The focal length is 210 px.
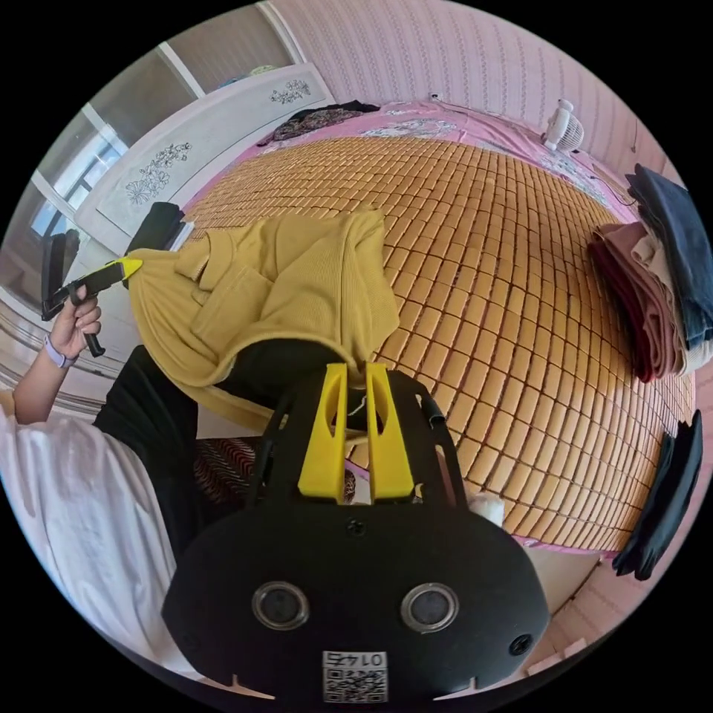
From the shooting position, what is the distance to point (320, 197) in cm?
37.1

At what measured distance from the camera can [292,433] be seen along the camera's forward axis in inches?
2.96

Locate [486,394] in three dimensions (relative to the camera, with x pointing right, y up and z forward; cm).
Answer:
(14.3, -3.3, 20.5)

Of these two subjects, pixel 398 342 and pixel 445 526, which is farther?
pixel 398 342

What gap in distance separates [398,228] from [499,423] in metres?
0.315

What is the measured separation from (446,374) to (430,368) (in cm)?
2.0

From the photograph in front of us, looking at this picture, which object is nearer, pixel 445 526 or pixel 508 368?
pixel 445 526

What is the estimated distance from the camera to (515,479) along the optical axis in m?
0.172

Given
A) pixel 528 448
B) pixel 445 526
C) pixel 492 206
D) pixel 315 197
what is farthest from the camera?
pixel 315 197

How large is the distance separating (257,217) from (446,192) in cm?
42.9

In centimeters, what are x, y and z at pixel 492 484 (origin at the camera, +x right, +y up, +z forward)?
(14.9, -13.1, 17.7)

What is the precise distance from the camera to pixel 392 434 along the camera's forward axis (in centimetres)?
7.6

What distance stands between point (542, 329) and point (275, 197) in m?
0.631

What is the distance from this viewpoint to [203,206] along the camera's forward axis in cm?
58.1

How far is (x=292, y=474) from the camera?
0.062m

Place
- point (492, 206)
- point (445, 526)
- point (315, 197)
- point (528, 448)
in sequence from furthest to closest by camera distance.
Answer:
point (315, 197) > point (492, 206) > point (528, 448) > point (445, 526)

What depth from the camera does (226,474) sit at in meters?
0.326

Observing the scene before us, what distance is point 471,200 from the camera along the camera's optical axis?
11.16 inches

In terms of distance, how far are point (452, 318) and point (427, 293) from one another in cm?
4.6

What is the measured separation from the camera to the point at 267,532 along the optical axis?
0.136 ft

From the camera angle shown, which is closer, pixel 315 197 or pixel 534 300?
pixel 534 300

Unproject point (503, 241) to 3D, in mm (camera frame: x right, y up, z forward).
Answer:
(232, 195, 246)

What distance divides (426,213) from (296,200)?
302 millimetres
